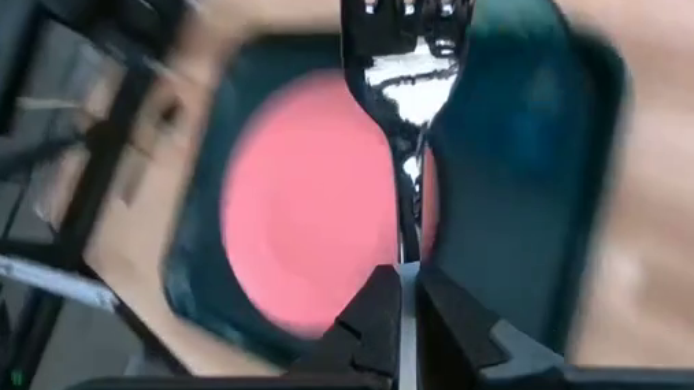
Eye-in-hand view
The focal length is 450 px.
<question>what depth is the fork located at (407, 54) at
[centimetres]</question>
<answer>10.5 cm</answer>
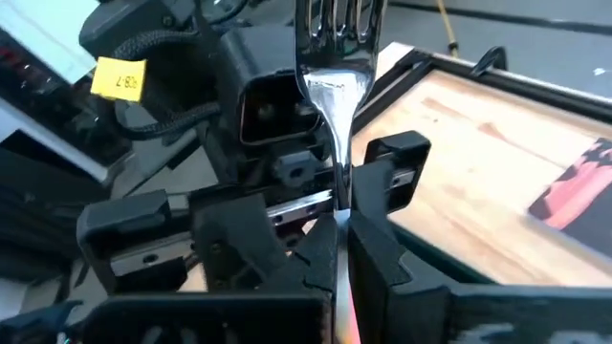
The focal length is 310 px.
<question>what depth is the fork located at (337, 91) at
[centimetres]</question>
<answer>11.1 cm</answer>
